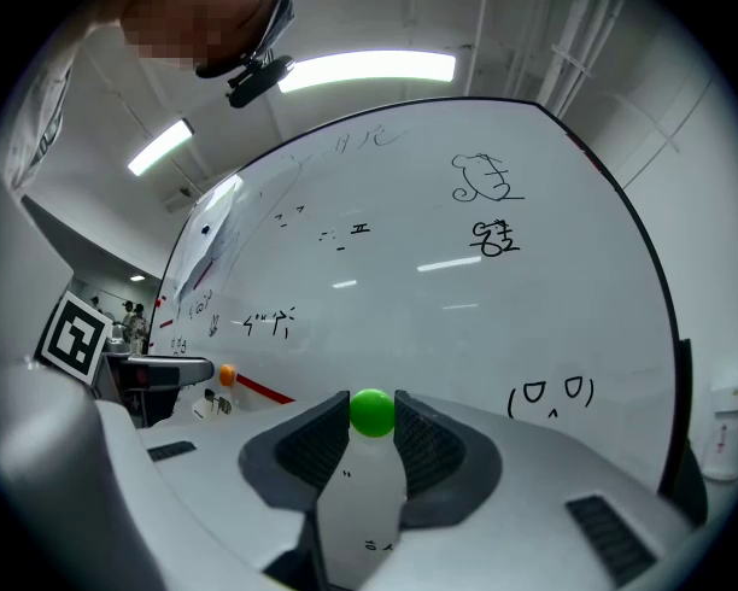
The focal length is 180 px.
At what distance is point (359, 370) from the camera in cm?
15.8

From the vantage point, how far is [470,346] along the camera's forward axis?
136 millimetres

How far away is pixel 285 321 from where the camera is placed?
201 mm

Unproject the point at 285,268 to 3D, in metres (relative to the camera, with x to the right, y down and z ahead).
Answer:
(-0.111, -0.036, 0.230)

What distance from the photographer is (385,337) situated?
6.34 inches

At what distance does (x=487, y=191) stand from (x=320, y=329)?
0.251 metres

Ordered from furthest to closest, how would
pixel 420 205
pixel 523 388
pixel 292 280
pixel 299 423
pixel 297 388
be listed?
1. pixel 292 280
2. pixel 420 205
3. pixel 297 388
4. pixel 523 388
5. pixel 299 423

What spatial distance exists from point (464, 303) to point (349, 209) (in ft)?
0.600

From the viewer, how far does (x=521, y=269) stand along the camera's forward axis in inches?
5.53

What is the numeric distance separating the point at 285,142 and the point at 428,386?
659 mm

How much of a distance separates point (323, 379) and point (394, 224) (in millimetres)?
181

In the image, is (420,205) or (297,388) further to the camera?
(420,205)

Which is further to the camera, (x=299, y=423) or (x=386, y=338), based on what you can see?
(x=386, y=338)

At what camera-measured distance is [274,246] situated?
0.253m

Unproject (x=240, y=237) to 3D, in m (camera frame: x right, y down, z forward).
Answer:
(-0.246, -0.113, 0.302)

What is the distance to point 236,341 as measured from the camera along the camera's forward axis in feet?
0.717

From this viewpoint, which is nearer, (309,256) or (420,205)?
(420,205)

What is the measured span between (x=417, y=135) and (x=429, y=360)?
13.72 inches

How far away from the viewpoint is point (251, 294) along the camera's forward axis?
0.236 m

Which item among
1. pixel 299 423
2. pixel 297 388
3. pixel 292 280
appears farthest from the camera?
pixel 292 280

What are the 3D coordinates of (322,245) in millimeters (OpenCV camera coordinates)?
(-58, -63, 221)

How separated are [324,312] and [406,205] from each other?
156 millimetres

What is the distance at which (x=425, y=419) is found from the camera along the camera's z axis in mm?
70
